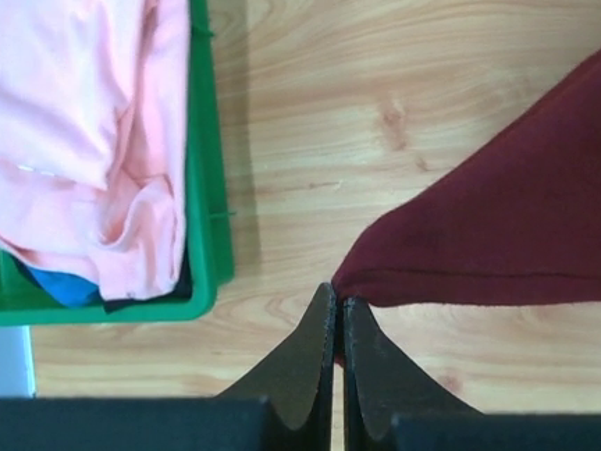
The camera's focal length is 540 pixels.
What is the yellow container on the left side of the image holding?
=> The container is green, not yellow; it holds folded fabric.
Depth-wise, which is further back, point (317, 331) or the green tray seen at (203, 167)?
=> The green tray seen at (203, 167)
How far does the camera sit from point (413, 156)?
=> 34.4 centimetres
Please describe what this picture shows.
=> A dark gripper is at one corner of a maroon cloth on a light wood-grain surface, beside a green bin containing pink, blue and black fabric.
If you measured from the camera, would point (73, 355) or point (210, 167) be closer?
=> Point (210, 167)
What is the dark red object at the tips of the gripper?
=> It is a piece of fabric.
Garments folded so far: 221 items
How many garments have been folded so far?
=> 221 items
Am I right that point (206, 234) is closer to the camera than point (195, 344), or not?
=> Yes
